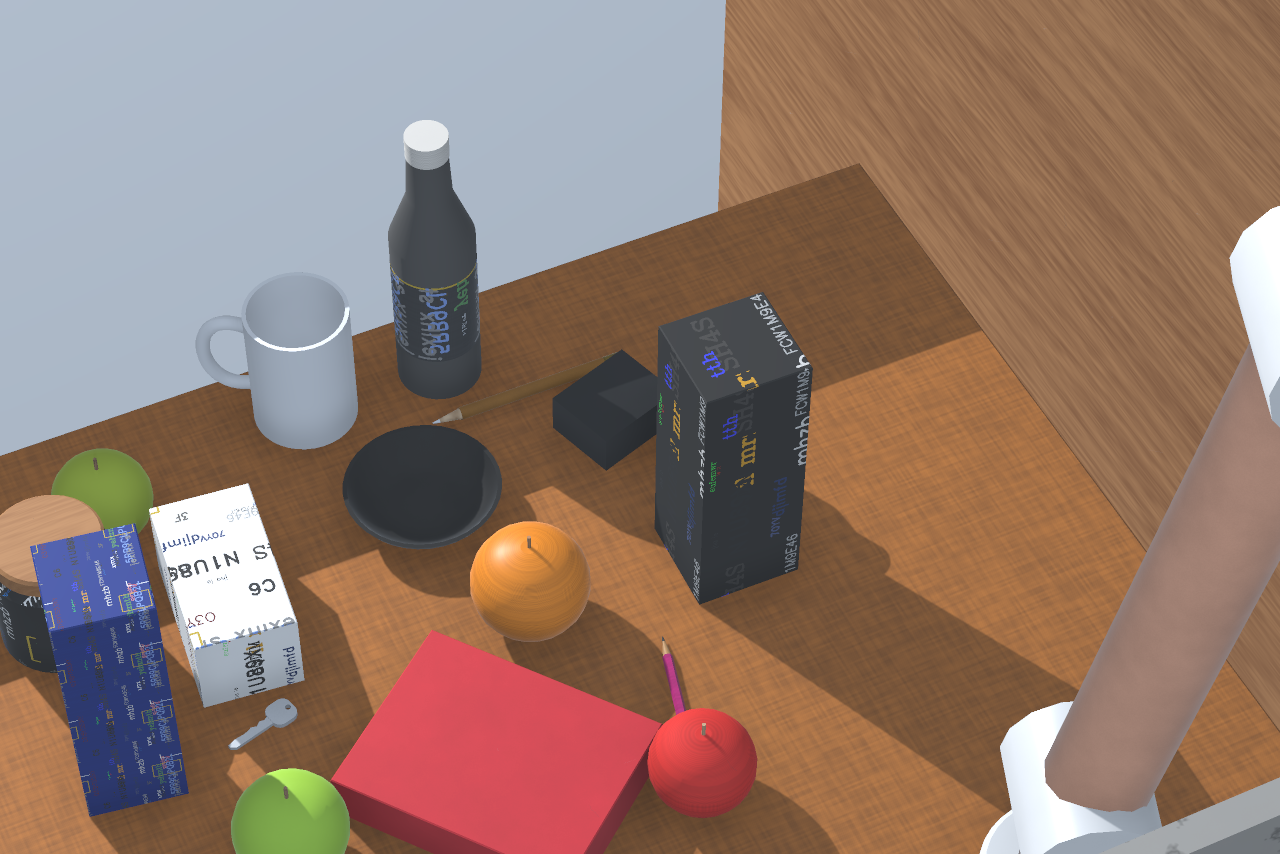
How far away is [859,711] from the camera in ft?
6.88

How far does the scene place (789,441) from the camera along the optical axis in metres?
2.06

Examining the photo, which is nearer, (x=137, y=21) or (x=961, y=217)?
(x=137, y=21)

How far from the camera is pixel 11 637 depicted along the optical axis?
2093 mm

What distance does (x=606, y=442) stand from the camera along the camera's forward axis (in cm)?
220.7

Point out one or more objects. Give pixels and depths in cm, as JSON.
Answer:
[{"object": "bowl", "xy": [422, 486], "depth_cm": 221.4}]

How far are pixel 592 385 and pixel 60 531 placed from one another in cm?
39.4

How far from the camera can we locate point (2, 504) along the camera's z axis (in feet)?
7.24

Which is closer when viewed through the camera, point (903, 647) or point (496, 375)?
point (903, 647)

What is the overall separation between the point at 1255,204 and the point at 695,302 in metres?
1.49

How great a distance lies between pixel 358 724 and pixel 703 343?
33.9 centimetres

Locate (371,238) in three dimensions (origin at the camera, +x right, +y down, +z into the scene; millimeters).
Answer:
(-220, -154, 2618)

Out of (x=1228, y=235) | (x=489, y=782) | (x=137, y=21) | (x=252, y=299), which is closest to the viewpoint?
(x=489, y=782)

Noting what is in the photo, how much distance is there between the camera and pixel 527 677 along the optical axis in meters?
2.07

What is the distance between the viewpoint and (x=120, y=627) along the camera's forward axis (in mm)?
1906

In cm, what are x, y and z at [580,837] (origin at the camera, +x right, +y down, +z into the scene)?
(-3.7, 25.5, 199.1)

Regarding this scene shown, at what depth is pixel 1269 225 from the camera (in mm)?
1607

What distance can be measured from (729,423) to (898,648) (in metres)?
0.22
